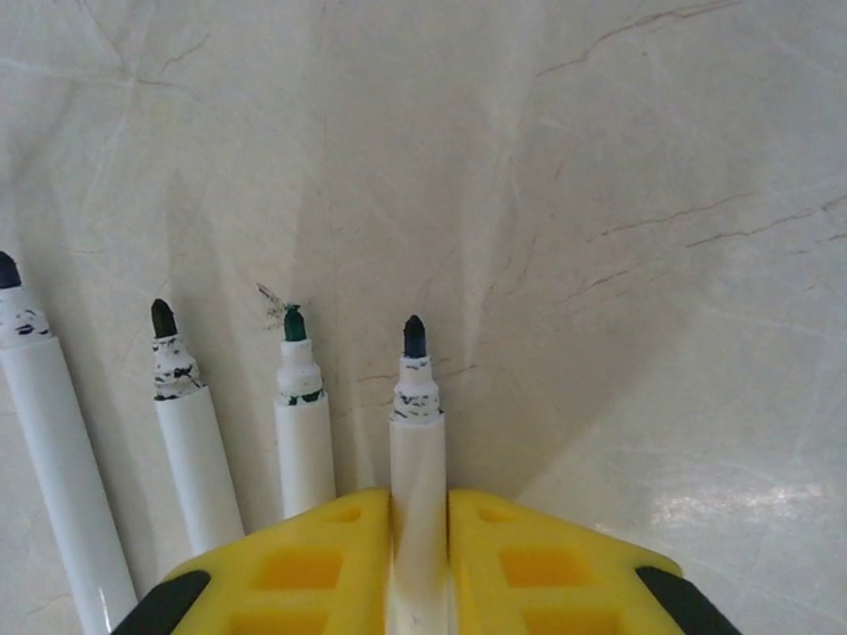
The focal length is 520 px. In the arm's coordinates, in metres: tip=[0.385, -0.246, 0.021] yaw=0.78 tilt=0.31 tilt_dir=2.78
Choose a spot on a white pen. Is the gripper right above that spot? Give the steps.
White pen: pixel (418, 410)
Spot straight below the gripper: (420, 515)
Error right in the picture ~ 0.001 m
Error up in the picture ~ 0.023 m
Picture right, in the arm's axes = (cos(yaw), sin(yaw)) = (cos(0.78), sin(0.78)) = (0.711, 0.703)
Picture up, in the arm's axes = (-sin(yaw), cos(yaw)) = (-0.703, 0.711)
Move = error right * picture right + error up * picture up = 0.001 * (0.711, 0.703) + 0.023 * (-0.703, 0.711) = (-0.015, 0.017) m
Target = tip + move = (0.385, -0.246) + (-0.015, 0.017) = (0.370, -0.229) m
Distance to move = sqrt((-0.015)**2 + 0.017**2) = 0.023 m
Lined up (within 0.02 m)? 0.023 >= 0.02, so no
